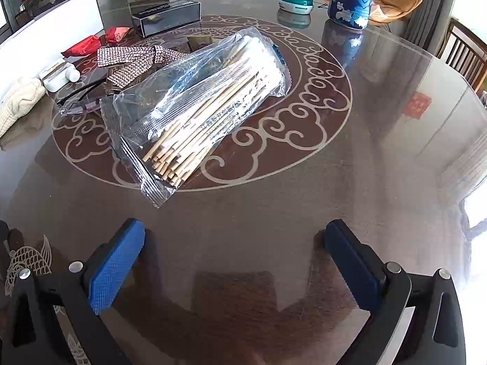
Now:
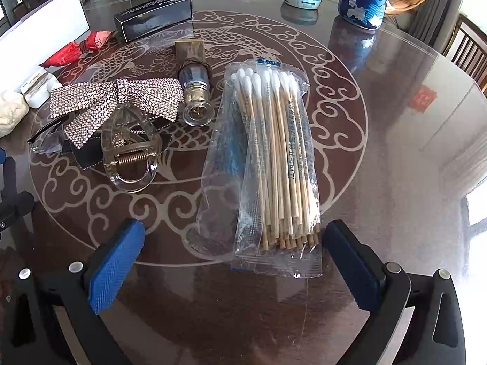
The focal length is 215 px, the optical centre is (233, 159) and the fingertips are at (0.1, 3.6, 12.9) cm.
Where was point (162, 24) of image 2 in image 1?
[175, 24]
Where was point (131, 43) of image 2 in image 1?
[147, 38]
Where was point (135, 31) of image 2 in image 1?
[151, 28]
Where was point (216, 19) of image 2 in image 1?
[221, 21]
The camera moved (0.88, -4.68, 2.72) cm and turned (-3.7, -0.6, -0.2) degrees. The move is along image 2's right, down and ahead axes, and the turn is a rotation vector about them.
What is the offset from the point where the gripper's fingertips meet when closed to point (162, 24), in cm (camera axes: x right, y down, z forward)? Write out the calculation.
Same point in image 1: (175, 24)
Lens distortion: too large to triangulate
Depth by eye ≈ 24.0 cm
Right of the camera ≈ -9.8 cm
Down from the camera ≈ -18.4 cm
Offset = (right, down, depth) − fingertips = (-9.8, -18.4, 24.0) − (0.1, 3.6, 12.9) = (-9.9, -22.0, 11.1) cm
Between the fingers? no
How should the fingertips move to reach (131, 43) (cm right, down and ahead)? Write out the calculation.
Same point in image 1: (147, 38)
Lens distortion: too large to triangulate
Depth by eye ≈ 23.1 cm
Right of the camera ≈ -13.6 cm
Down from the camera ≈ -15.4 cm
Offset = (right, down, depth) − fingertips = (-13.6, -15.4, 23.1) − (0.1, 3.6, 12.9) = (-13.7, -19.0, 10.2) cm
Between the fingers? no
